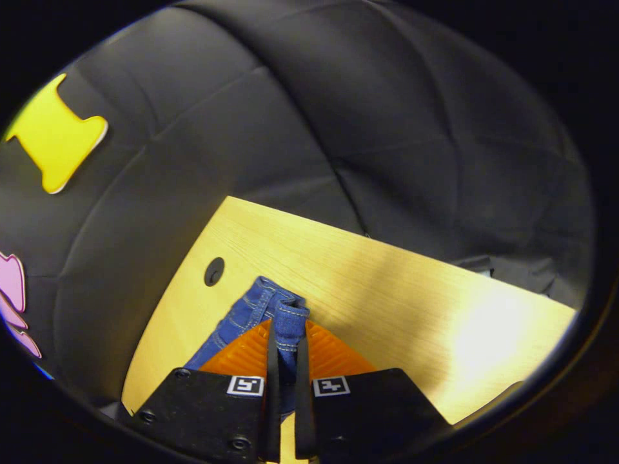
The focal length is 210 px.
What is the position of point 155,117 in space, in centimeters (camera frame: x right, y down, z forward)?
(-23.5, -21.4, 21.1)

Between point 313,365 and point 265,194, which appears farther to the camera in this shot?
point 265,194

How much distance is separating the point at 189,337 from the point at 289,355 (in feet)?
0.694

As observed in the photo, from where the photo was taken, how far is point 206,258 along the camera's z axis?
29.7cm

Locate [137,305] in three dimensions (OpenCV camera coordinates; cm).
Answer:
(-34.8, 17.2, 28.9)

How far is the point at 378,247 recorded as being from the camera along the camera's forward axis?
0.528 feet

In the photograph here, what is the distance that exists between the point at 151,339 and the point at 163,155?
40.7 centimetres

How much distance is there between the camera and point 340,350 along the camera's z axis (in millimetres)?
99

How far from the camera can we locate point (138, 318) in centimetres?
29.5

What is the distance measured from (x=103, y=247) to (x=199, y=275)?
0.193m

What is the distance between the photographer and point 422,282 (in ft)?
0.414

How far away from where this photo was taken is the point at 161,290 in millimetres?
327

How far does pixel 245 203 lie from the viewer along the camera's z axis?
318 mm

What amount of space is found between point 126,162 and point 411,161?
489 mm

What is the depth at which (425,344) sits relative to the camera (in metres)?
0.099

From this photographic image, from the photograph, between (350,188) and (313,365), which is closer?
(313,365)

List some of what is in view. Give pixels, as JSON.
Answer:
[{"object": "jeans", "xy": [269, 309]}]

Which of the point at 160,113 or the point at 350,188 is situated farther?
the point at 350,188
